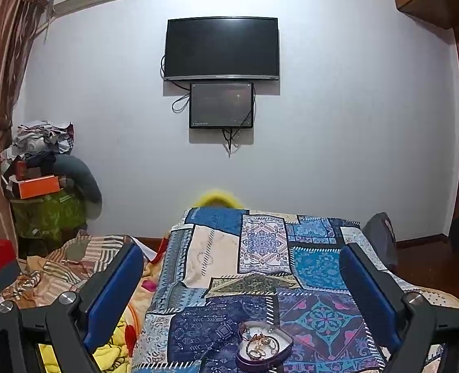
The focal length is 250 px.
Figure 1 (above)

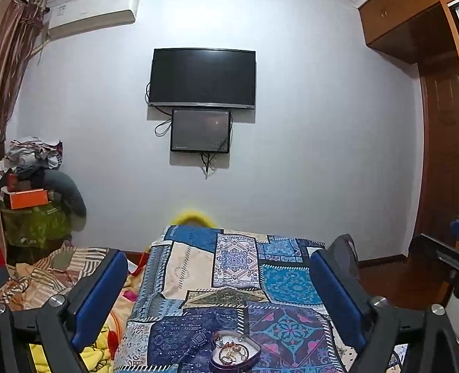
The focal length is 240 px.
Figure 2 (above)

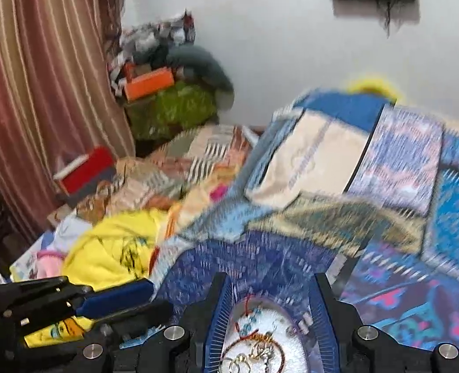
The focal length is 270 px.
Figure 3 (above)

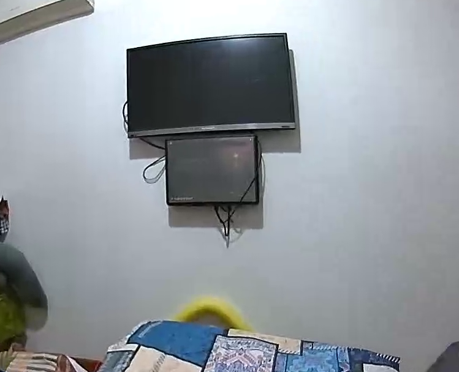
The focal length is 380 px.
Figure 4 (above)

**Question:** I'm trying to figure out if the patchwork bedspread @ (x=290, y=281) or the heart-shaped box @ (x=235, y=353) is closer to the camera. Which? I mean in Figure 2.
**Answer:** heart-shaped box

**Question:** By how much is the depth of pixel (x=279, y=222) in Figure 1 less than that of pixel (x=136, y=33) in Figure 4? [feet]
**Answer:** 2.6

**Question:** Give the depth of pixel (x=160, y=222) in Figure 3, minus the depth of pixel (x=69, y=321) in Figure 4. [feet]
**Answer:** -3.9

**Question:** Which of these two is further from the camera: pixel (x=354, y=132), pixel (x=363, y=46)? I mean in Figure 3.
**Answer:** pixel (x=363, y=46)

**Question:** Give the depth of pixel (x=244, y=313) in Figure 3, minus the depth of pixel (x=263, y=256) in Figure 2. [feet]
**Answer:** -2.2

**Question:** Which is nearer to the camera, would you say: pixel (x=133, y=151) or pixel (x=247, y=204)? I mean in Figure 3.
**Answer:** pixel (x=247, y=204)

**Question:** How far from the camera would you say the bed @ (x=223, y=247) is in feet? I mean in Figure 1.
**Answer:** 2.7

